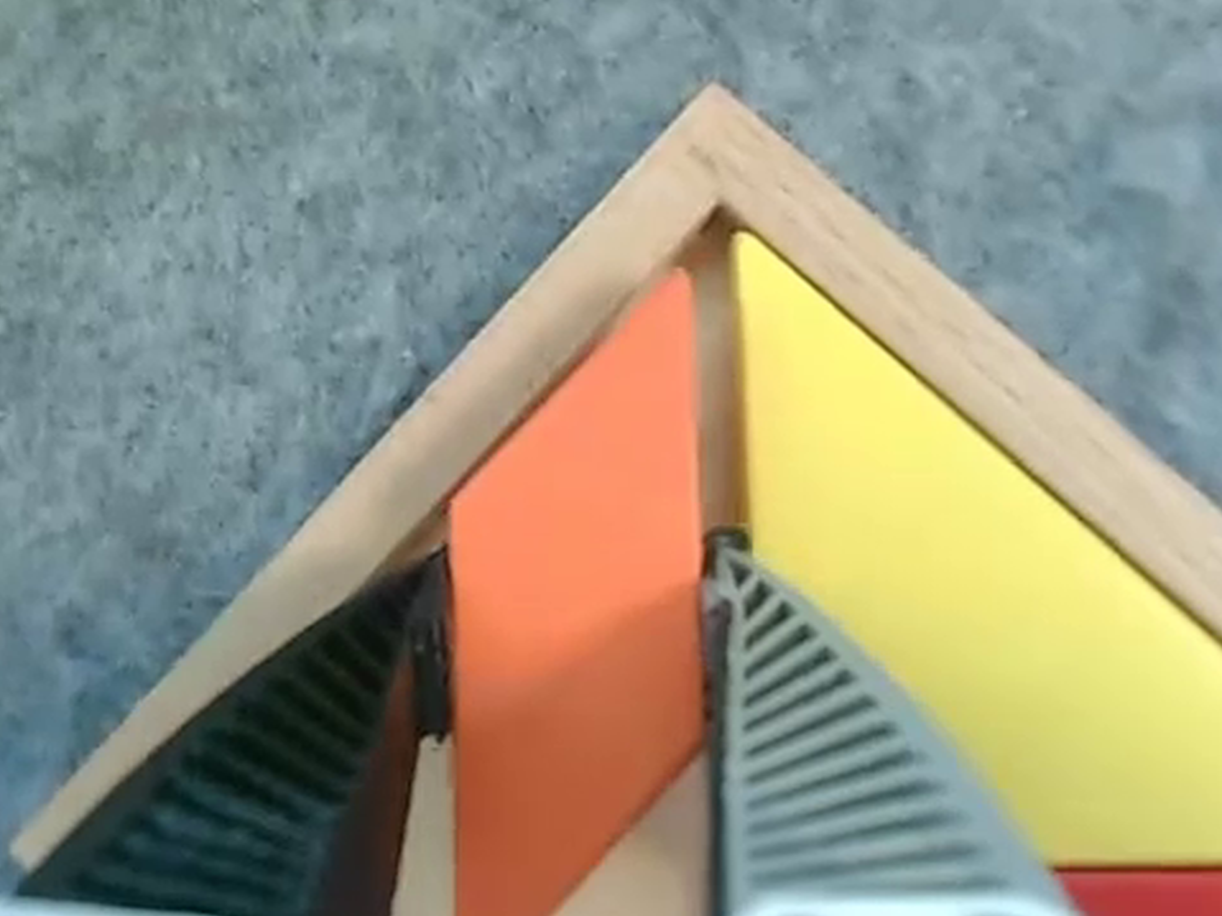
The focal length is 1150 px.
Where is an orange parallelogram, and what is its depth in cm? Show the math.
Position in the image: (585, 450)
Edge pixels: (450, 631), (697, 631)
Size in the image = 697 - 450 = 247 px
True size: about 2.6 cm
Distance from the camera = focal length * true size / size in the image = 1150 * 2.6 / 247 = 12.1 cm
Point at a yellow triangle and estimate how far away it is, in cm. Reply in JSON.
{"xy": [968, 603], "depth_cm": 12.5}
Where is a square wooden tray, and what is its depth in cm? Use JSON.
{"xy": [460, 424], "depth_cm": 13.3}
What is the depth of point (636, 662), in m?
0.120
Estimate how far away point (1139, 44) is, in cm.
13.6
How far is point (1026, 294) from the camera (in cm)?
13.5
